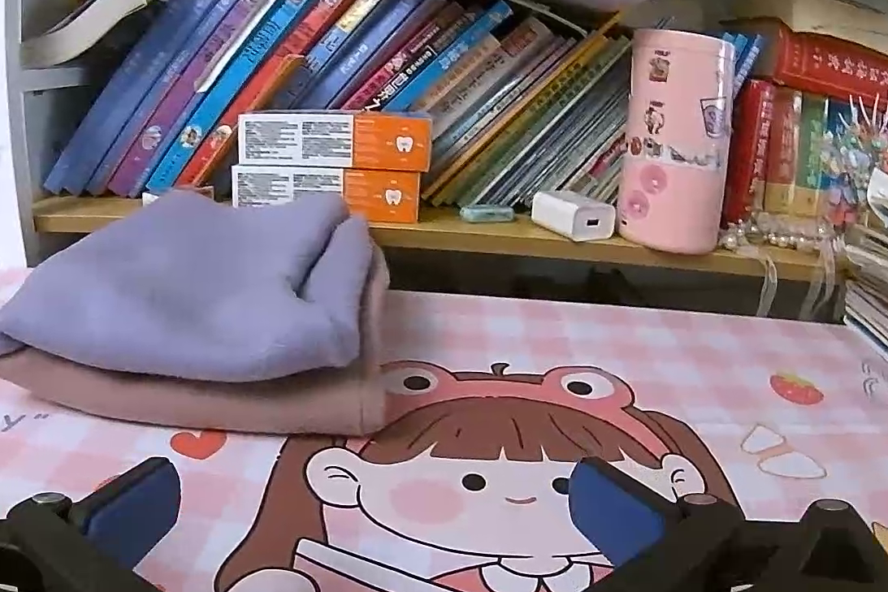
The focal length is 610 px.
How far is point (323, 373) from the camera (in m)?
0.25
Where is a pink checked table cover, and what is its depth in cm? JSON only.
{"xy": [439, 520], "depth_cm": 21.6}
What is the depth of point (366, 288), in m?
0.29
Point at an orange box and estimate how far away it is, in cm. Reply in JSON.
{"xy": [271, 138], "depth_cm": 44.1}
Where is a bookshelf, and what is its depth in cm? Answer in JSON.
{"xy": [443, 230], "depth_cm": 44.4}
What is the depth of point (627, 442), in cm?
26.0
